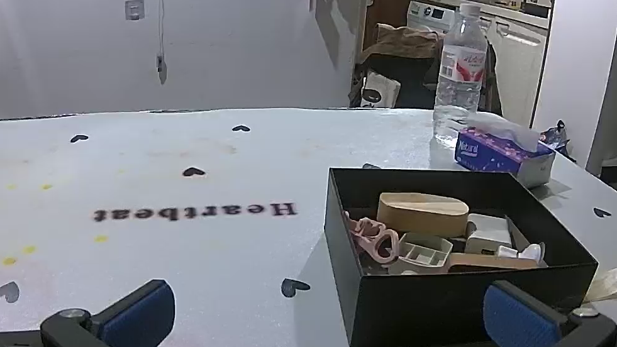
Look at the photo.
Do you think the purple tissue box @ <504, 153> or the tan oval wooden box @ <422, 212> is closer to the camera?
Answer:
the tan oval wooden box
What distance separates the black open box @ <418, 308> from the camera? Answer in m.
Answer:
0.314 metres from the camera.
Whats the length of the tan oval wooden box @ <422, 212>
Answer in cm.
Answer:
Maybe 8.7 centimetres.
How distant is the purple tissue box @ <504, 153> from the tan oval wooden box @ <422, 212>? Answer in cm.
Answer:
Straight line: 22.1 centimetres.
